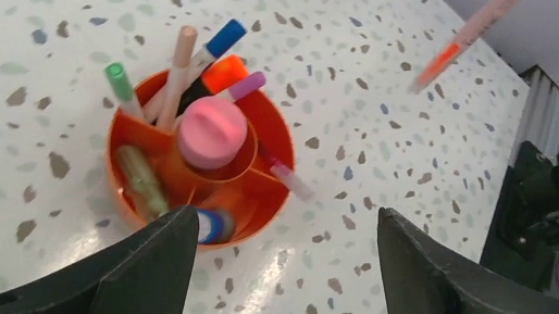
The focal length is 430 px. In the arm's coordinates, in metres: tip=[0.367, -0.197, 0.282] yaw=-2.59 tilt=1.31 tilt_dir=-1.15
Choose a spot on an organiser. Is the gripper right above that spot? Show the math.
Organiser: pixel (243, 187)
Spot straight below the gripper: (158, 290)
Error right in the picture: about 0.054 m
Error up in the picture: about 0.088 m
Picture right, in the arm's axes = (cos(yaw), sin(yaw)) = (cos(-2.59), sin(-2.59)) = (-0.852, -0.524)
Picture up, in the arm's axes = (-sin(yaw), cos(yaw)) = (0.524, -0.852)
Move = error right * picture right + error up * picture up = 0.054 * (-0.852, -0.524) + 0.088 * (0.524, -0.852) = (0.000, -0.103) m
Goal = tip + move = (0.367, -0.197) + (0.000, -0.103) = (0.367, -0.300) m
Distance to move = sqrt(0.000^2 + (-0.103)^2) = 0.103 m
Lined up (within 0.02 m)? 0.103 >= 0.02, so no
